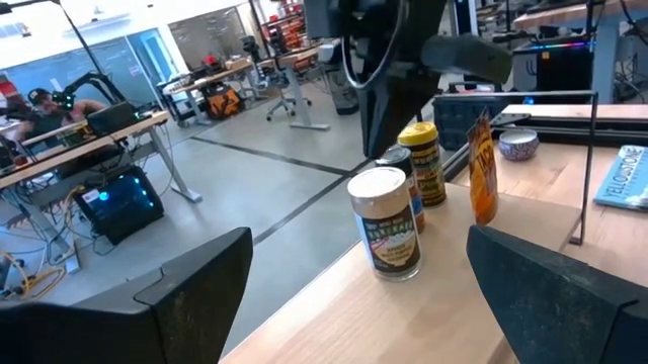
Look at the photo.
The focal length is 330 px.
In which direction, left or right, would the orange packet need to slide to be horizontally centred in this wrist-camera image?
left
Name the horizontal direction in the image that the yellow-lidded jar at <419, 134> should be moved to align with the gripper.
left
In which horizontal direction in the image must the white-lidded jar at <379, 192> be moved to line up with the gripper?
left
Judging by the image, which way, down or up, should the white-lidded jar at <379, 192> go to reach the yellow-lidded jar at <419, 134>?
up
